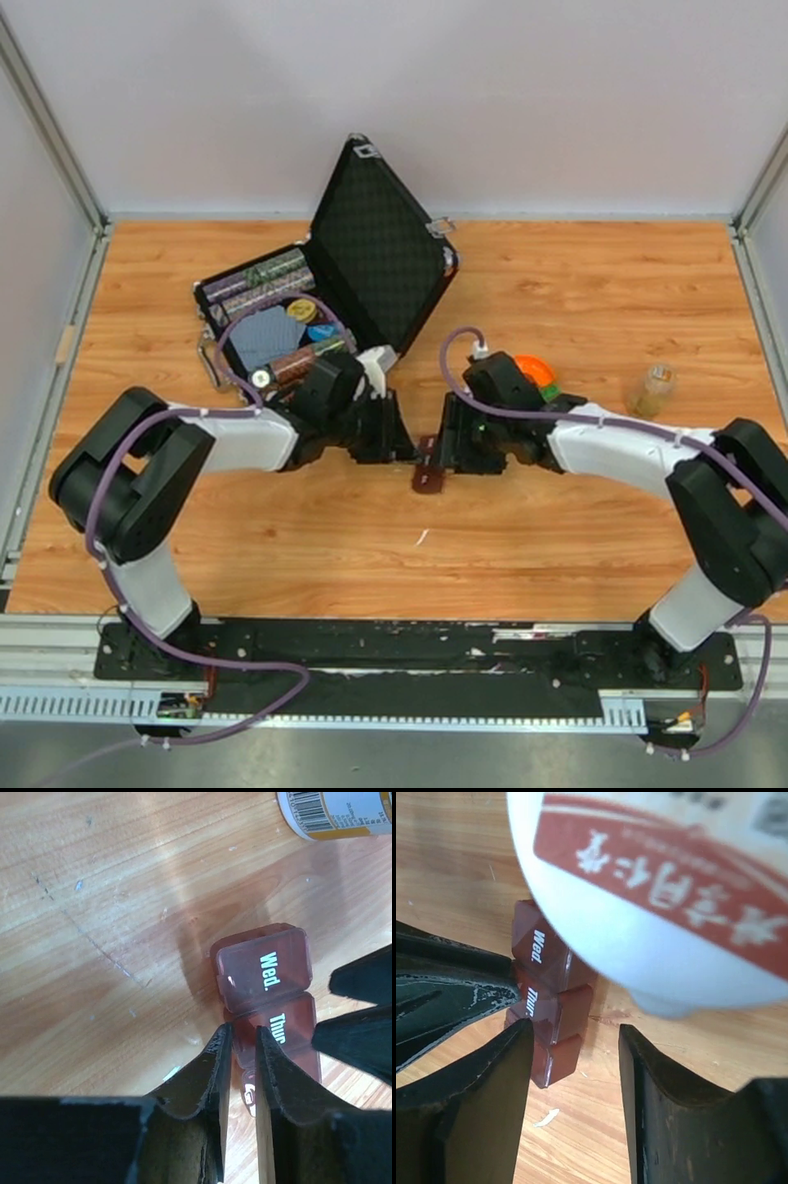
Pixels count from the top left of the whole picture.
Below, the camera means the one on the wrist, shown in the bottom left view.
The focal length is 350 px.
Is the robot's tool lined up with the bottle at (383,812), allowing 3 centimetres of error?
no

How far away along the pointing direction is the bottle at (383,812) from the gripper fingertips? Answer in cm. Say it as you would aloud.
five centimetres

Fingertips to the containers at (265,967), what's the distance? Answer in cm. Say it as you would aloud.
three centimetres

